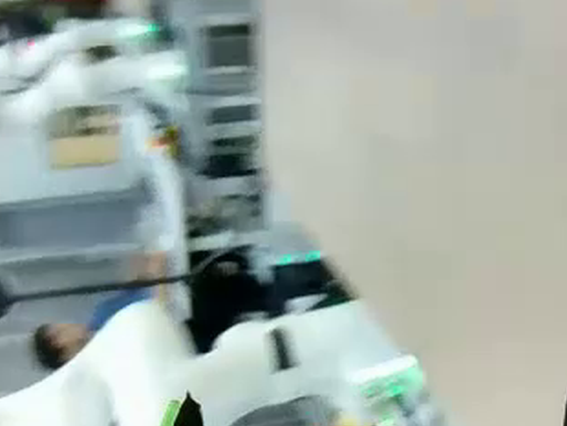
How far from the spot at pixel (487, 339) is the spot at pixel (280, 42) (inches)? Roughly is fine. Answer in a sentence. The estimated distance from the spot at pixel (487, 339) to the spot at pixel (280, 42) is 18 in.
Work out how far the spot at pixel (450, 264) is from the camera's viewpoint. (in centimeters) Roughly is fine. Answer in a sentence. The distance from the camera to the spot at pixel (450, 264) is 49 cm.
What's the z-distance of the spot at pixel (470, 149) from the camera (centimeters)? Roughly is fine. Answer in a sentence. The distance between the lens and the spot at pixel (470, 149) is 44 cm.
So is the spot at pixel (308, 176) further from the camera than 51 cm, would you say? yes
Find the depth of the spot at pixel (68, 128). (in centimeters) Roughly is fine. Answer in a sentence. Relative to the camera, the spot at pixel (68, 128) sits at a depth of 285 cm.
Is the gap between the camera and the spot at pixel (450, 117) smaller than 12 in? no
